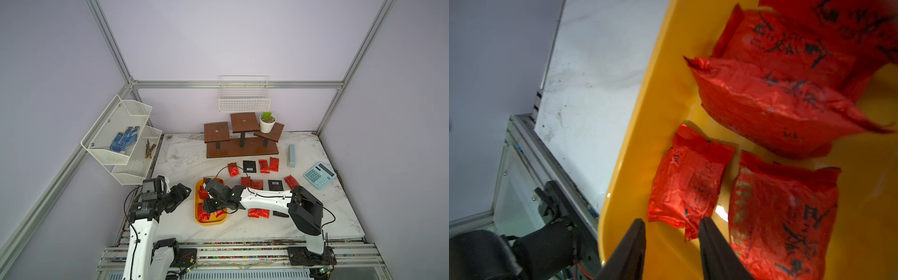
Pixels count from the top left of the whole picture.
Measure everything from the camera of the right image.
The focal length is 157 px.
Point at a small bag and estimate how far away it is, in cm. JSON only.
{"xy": [689, 184], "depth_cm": 13.4}
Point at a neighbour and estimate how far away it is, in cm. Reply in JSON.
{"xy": [783, 217], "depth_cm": 9.8}
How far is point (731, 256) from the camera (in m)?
0.065
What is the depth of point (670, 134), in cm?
15.5
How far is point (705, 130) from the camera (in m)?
0.153
